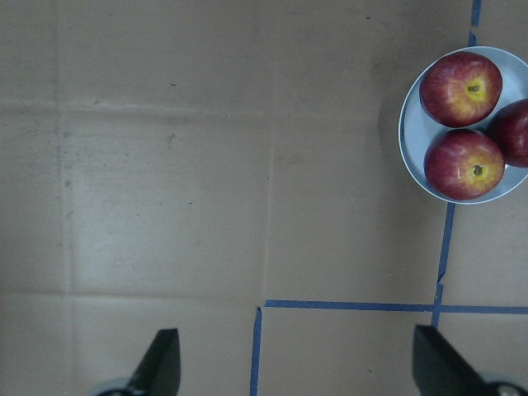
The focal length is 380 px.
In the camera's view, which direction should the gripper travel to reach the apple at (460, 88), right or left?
right
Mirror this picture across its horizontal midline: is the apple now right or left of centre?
right
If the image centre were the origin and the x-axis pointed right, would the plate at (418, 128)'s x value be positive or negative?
positive
